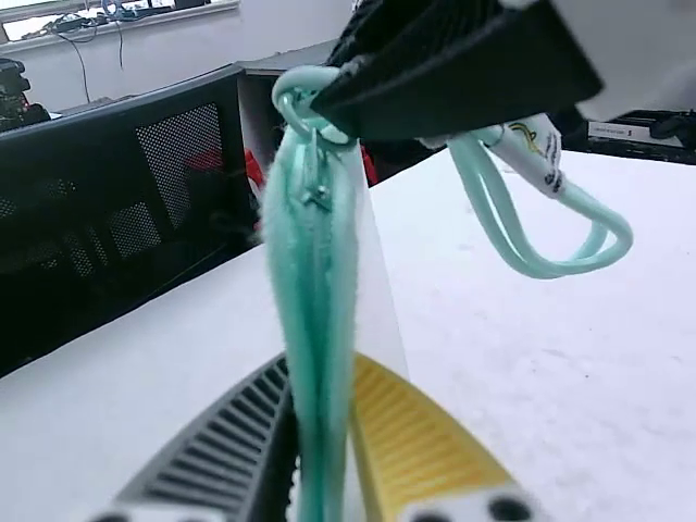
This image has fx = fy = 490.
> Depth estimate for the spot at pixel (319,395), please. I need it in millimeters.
I'd estimate 117 mm.
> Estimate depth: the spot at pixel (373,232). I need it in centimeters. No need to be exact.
Approximately 54 cm.
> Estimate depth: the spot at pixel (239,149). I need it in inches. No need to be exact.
About 25 in from the camera.
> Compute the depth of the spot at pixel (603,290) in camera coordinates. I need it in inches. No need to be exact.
It's about 15 in away.
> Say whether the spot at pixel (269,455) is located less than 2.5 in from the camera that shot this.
No.
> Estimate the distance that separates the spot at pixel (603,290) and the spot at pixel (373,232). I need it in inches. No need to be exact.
Around 9 in.
